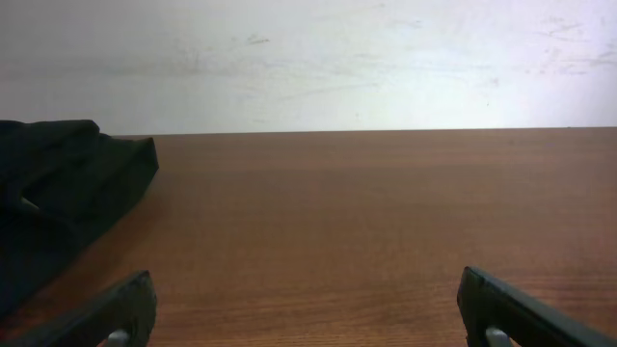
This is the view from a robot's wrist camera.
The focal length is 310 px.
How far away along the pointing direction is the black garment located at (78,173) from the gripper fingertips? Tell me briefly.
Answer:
I'd say 21.8 centimetres.
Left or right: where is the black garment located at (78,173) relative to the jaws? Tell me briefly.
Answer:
My answer: left.
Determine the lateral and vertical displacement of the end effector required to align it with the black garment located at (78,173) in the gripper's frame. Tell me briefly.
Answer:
The gripper should go 24.0 centimetres left and 7.0 centimetres down.
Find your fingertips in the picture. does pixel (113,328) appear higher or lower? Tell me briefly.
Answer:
Pixel (113,328) is lower in the picture.
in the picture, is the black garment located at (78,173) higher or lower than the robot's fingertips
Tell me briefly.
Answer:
In the picture, the black garment located at (78,173) appears higher than the robot's fingertips.
